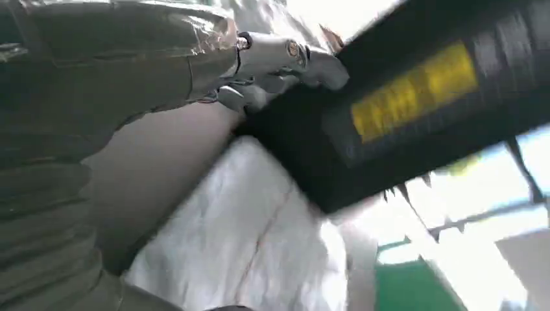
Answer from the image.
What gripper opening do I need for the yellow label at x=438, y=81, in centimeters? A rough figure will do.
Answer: 4 cm
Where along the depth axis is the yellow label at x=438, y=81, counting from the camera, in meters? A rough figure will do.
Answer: 0.21 m
